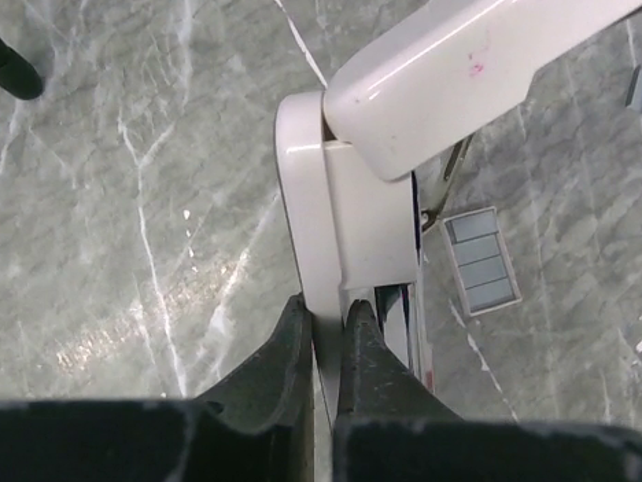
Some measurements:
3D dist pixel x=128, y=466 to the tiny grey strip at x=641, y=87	35.3 cm
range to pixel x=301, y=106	11.7 cm
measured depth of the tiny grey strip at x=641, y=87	30.3 cm
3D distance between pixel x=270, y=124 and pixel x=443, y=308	13.8 cm
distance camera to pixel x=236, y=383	8.8 cm
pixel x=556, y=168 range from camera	29.8 cm
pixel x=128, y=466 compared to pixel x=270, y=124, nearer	pixel x=128, y=466
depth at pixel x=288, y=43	30.3 cm
